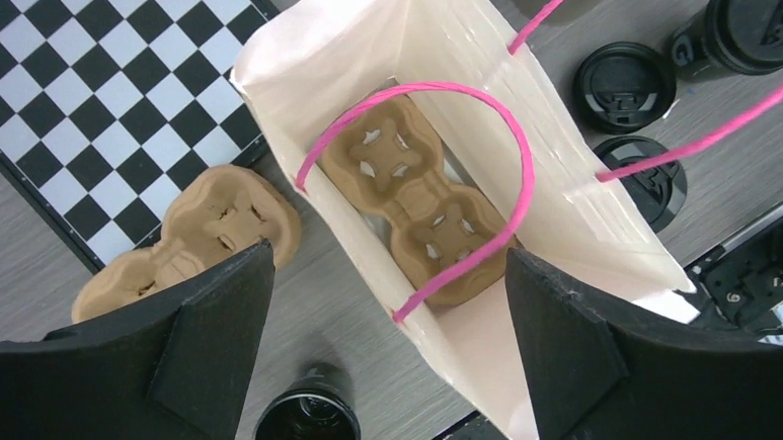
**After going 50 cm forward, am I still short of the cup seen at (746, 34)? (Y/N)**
N

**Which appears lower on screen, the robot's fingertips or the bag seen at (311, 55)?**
the robot's fingertips

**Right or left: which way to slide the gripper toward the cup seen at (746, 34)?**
right

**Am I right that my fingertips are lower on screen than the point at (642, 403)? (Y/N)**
N

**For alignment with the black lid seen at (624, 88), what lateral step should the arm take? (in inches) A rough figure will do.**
9 to the right

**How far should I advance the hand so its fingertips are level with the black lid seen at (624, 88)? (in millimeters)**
289

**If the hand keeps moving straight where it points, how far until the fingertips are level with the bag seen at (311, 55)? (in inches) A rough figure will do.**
5

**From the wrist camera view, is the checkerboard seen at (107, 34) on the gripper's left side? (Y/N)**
Y

